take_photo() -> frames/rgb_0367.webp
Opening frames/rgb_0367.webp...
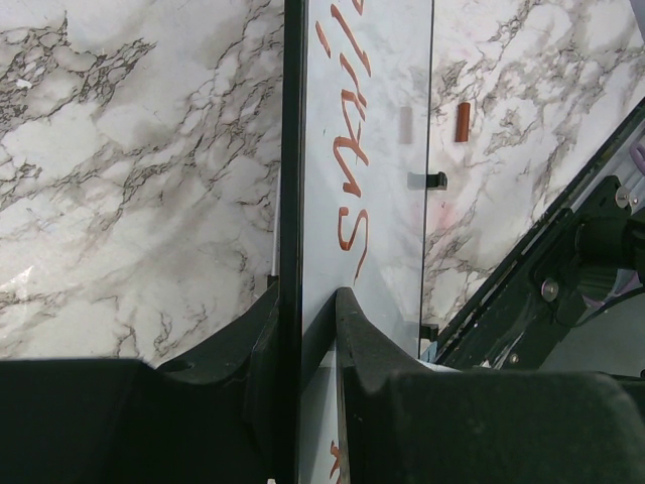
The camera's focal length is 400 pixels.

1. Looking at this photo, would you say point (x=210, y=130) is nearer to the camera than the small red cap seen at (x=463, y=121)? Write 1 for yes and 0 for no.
1
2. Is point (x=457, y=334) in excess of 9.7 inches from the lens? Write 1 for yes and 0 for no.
1
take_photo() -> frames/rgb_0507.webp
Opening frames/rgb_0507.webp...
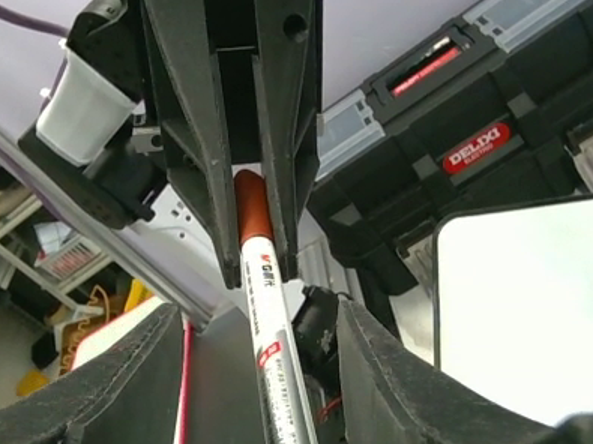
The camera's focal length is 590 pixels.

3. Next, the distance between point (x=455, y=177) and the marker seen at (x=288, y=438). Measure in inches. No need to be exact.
23 inches or so.
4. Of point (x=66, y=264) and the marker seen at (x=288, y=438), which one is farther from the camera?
It would be point (x=66, y=264).
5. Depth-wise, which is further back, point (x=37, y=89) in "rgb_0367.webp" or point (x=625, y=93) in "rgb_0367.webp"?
The farther one is point (x=625, y=93) in "rgb_0367.webp".
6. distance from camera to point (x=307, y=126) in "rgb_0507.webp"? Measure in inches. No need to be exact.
Its depth is about 8 inches.
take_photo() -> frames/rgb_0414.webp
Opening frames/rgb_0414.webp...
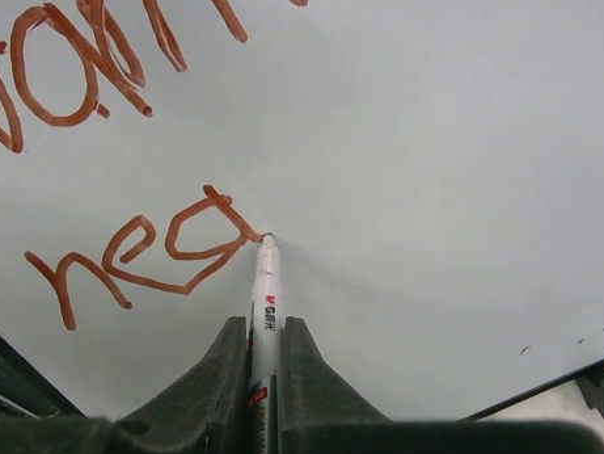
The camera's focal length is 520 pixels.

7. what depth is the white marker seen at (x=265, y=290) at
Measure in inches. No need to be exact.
Approximately 6 inches.
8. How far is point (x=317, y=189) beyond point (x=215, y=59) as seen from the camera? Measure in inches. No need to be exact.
1 inch more distance.
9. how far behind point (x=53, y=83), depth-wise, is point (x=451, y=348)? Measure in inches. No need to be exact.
About 3 inches further away.
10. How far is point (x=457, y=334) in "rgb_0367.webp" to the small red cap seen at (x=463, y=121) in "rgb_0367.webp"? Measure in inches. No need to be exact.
It comes to 9 inches.
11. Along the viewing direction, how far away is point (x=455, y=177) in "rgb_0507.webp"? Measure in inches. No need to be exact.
26 inches, roughly.
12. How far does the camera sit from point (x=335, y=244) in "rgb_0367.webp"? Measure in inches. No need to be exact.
6 inches.
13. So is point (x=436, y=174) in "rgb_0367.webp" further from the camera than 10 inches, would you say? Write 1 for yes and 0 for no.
1
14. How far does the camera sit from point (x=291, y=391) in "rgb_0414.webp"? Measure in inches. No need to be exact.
Its depth is about 4 inches.
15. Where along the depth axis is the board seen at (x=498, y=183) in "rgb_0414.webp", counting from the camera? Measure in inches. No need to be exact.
The board seen at (x=498, y=183) in "rgb_0414.webp" sits about 7 inches away.
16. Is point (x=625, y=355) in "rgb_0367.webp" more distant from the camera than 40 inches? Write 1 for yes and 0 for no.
0
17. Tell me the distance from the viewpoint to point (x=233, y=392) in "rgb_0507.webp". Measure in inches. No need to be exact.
Maybe 33 inches.
